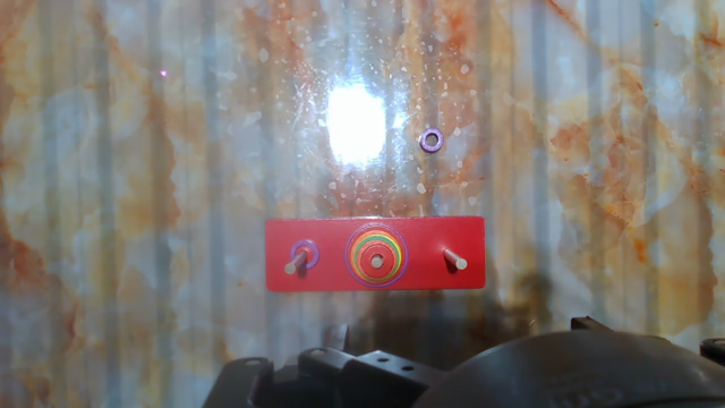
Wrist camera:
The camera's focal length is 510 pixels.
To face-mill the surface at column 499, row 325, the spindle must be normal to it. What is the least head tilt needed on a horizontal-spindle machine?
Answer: 90 deg
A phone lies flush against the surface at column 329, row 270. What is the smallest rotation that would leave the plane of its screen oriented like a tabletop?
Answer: 3 deg
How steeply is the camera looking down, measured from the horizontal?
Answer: 88 deg
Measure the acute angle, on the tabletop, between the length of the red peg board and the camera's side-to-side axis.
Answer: 1 deg
